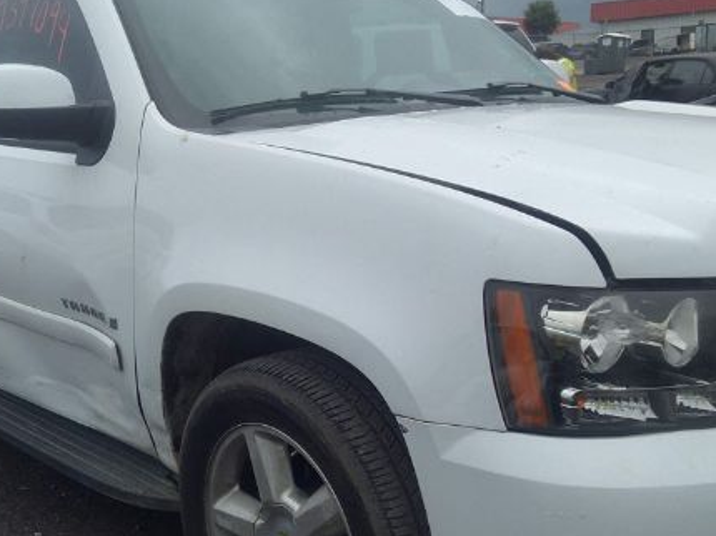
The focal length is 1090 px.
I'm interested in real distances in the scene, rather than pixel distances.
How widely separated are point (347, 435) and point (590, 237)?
1.96ft

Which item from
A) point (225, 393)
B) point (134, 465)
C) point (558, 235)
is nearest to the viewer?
point (558, 235)

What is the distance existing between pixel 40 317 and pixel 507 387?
167cm

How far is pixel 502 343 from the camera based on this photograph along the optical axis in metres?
1.89

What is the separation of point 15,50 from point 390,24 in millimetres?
1155

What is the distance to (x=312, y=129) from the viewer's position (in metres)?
2.56

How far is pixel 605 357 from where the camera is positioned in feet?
6.13

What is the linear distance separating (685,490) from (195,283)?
1158 mm

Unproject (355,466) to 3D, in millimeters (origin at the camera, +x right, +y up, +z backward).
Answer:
(-5, -381, -2070)

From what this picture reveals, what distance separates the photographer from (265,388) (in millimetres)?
2245

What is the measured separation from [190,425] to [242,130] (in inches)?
27.7

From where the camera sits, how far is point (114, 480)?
112 inches

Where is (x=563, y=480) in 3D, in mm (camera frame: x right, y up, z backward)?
(341, -353, -1802)

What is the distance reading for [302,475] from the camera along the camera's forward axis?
2.41 meters

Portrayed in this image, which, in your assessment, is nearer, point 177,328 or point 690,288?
point 690,288

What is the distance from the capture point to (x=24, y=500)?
3.77 metres

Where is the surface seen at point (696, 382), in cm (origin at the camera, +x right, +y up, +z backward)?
(59, -20, -190)

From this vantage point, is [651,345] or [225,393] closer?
[651,345]

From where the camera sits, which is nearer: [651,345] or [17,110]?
[651,345]

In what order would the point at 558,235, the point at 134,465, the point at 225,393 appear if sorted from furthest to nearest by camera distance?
the point at 134,465 > the point at 225,393 > the point at 558,235

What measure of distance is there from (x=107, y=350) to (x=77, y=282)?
0.21m

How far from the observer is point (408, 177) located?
6.92 feet

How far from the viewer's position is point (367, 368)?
2050mm
